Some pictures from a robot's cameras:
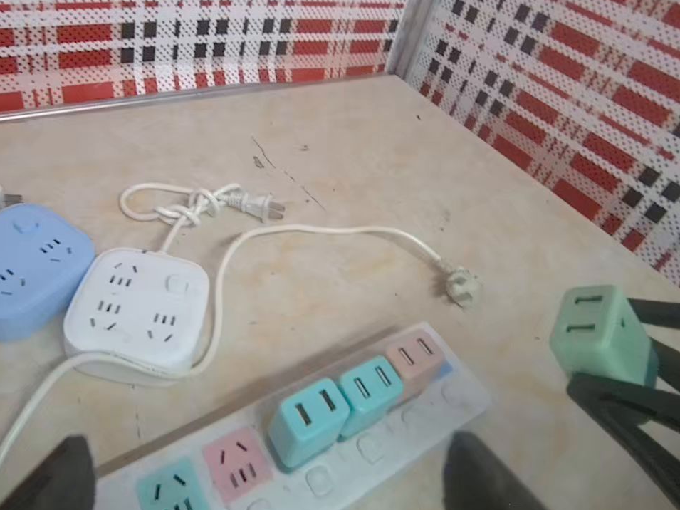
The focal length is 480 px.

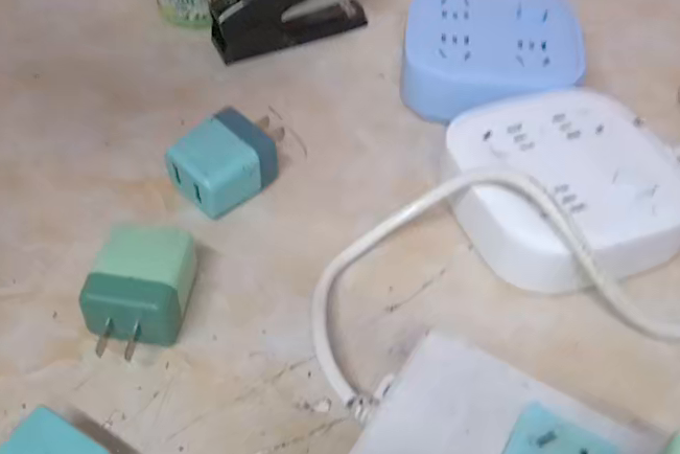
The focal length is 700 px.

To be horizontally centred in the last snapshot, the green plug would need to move right.
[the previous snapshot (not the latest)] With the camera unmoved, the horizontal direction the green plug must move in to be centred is left.
